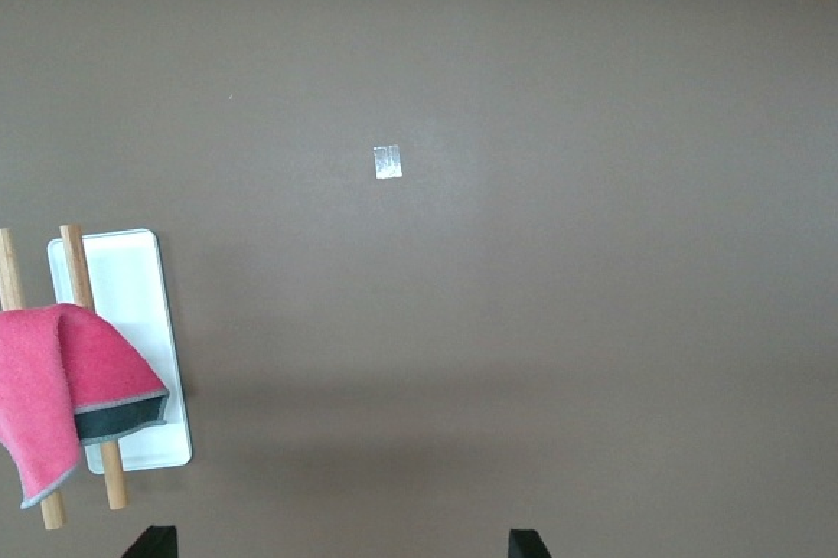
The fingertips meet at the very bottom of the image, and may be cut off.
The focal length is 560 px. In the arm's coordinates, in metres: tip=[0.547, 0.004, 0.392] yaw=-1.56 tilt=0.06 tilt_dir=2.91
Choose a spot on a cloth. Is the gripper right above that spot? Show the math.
Cloth: at (54, 387)
Spot straight below the gripper: (376, 331)
Error right in the picture: about -0.239 m
Error up in the picture: about -0.014 m
Picture right, in the arm's axes = (cos(yaw), sin(yaw)) = (cos(-1.56), sin(-1.56)) = (0.011, -1.000)
Picture up, in the arm's axes = (-sin(yaw), cos(yaw)) = (1.000, 0.011)
Move = error right * picture right + error up * picture up = -0.239 * (0.011, -1.000) + (-0.014) * (1.000, 0.011) = (-0.017, 0.239) m
Target = tip + move = (0.547, 0.004) + (-0.017, 0.239) = (0.530, 0.243) m
Distance to move = sqrt((-0.017)^2 + 0.239^2) = 0.240 m
Lined up (within 0.02 m)? 0.240 >= 0.02, so no
